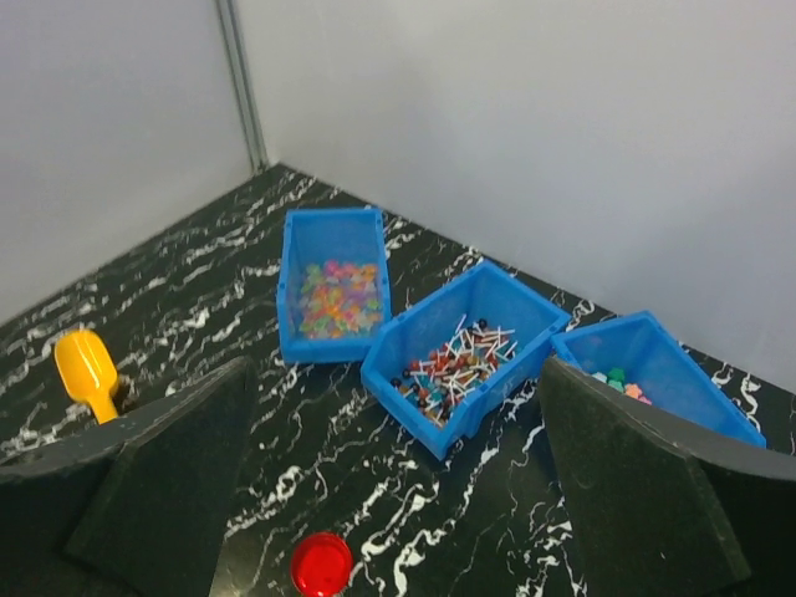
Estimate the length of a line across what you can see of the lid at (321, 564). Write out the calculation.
True size ≈ 6.6 cm
Edges: (291, 564), (352, 564)
Size in pixels = 352 − 291 = 61 px
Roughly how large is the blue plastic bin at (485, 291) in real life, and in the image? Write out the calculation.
True size ≈ 25.3 cm
Edges: (392, 415), (528, 287)
Size in pixels = √((528 − 392)² + (415 − 287)²) = 187 px
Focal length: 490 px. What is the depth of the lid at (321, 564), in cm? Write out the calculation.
Distance = focal length × true size / size in pixels = 490 × 6.6 / 61 = 53.0 cm
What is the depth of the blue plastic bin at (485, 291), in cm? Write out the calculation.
Distance = focal length × true size / size in pixels = 490 × 25.3 / 187 = 66.3 cm
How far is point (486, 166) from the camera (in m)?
0.778
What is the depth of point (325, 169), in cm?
101.4
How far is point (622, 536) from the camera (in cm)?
9.3
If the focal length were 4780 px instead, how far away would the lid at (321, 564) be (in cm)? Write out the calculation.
Distance = focal length × true size / size in pixels = 4780 × 6.6 / 61 = 517.2 cm
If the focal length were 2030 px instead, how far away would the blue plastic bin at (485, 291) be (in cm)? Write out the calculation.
Distance = focal length × true size / size in pixels = 2030 × 25.3 / 187 = 274.6 cm
